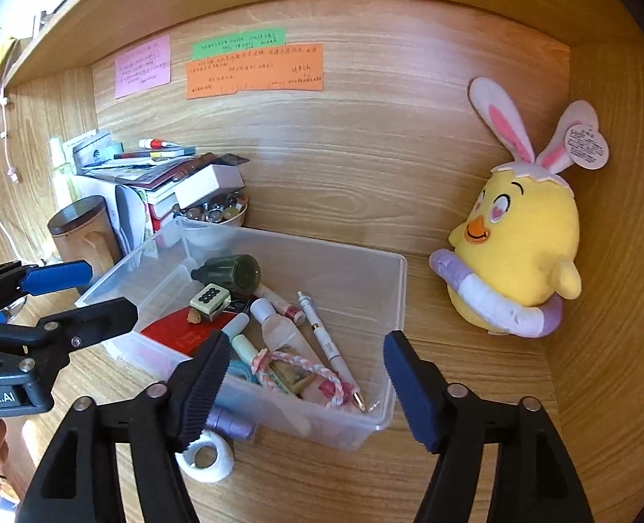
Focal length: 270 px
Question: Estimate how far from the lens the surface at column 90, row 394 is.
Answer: 17.1 centimeters

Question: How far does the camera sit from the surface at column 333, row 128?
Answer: 31.8 centimeters

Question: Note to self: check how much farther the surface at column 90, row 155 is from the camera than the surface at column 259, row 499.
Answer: 19.5 centimeters

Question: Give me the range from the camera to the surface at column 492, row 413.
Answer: 6.4 centimeters

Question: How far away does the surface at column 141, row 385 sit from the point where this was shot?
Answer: 19.4 centimeters

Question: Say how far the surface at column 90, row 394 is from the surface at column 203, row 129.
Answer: 38.1 centimeters

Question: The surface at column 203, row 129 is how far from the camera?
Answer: 35.5 centimeters

